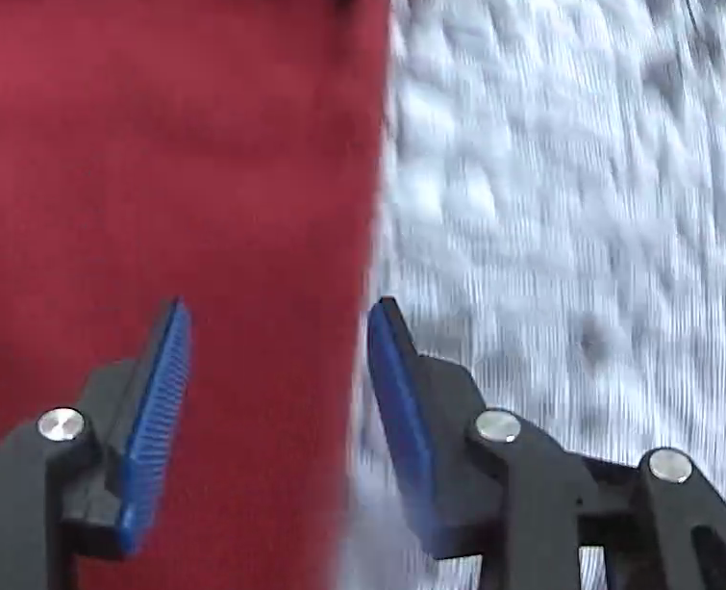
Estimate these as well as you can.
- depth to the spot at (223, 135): 0.204 m
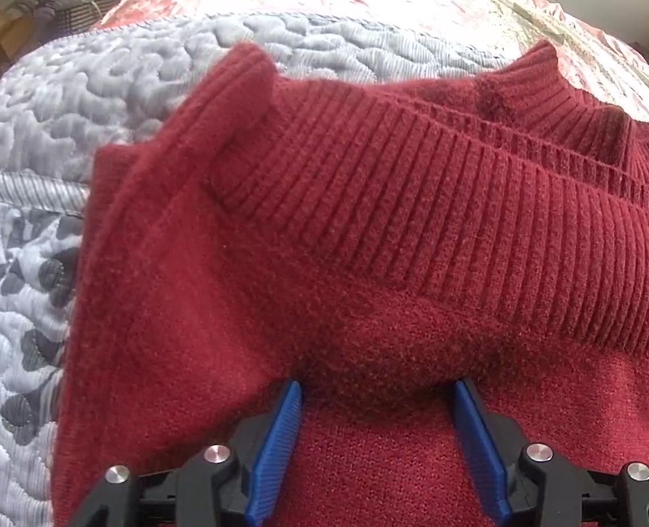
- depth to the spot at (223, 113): 0.113 m
